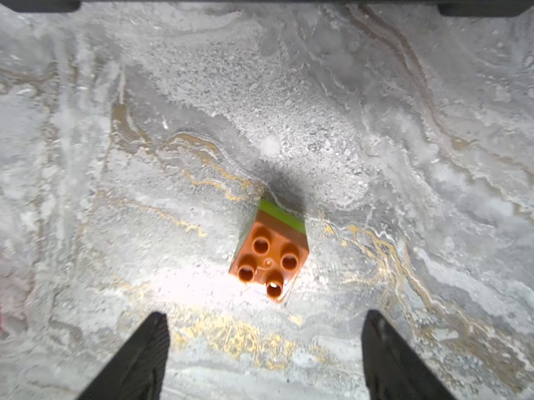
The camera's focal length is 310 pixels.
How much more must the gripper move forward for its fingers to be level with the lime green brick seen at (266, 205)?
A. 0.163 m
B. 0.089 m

B. 0.089 m

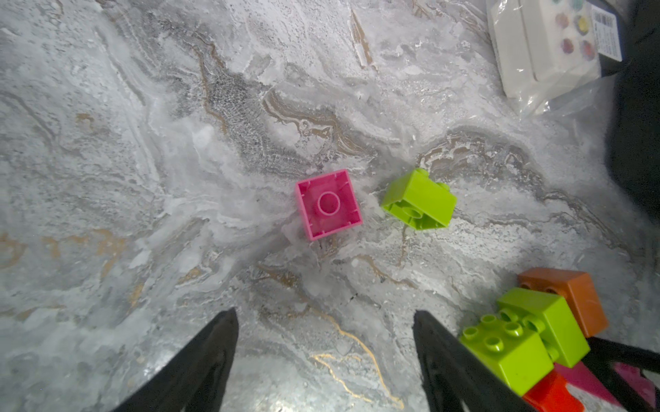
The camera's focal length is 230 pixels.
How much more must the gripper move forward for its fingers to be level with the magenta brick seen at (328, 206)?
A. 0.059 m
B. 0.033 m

A. 0.059 m

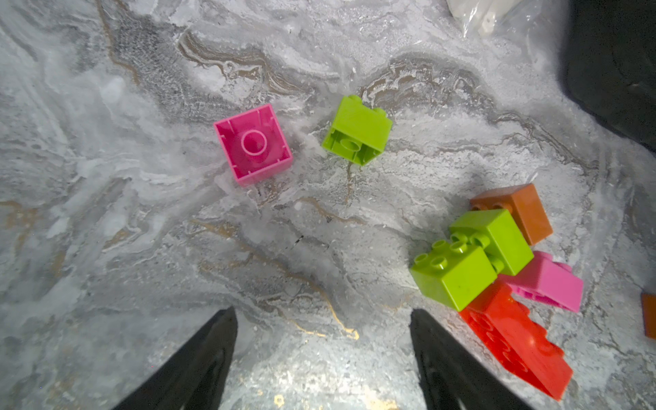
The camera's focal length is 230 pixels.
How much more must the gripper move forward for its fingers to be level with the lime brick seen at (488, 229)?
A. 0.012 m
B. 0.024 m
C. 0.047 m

C. 0.047 m

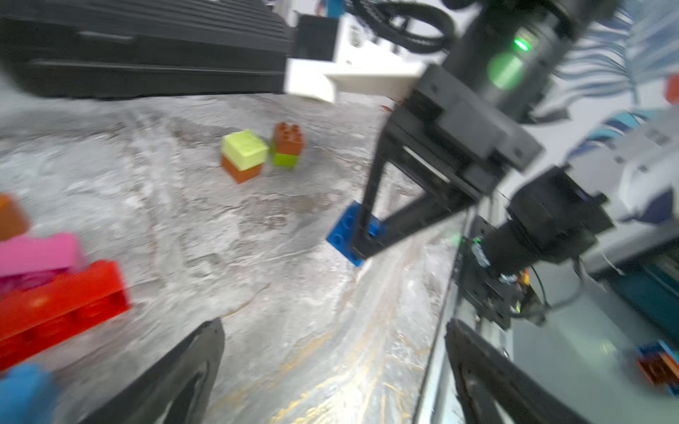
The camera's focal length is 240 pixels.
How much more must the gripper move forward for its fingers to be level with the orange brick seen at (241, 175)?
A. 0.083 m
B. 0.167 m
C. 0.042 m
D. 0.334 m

B. 0.167 m

